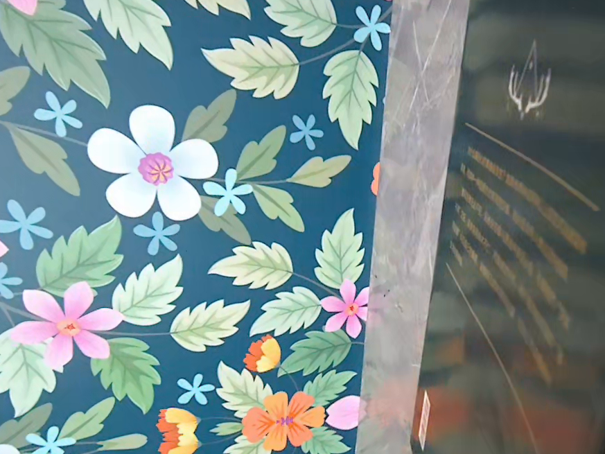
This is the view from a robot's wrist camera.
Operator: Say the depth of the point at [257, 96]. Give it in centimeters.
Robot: Somewhere near 42.2 cm.
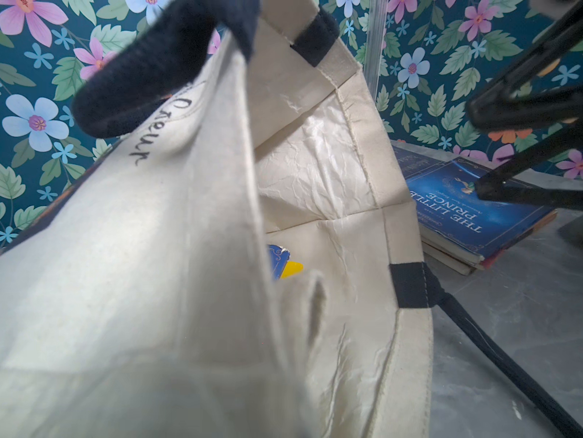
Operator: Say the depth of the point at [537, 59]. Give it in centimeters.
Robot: Somewhere near 11.3 cm.
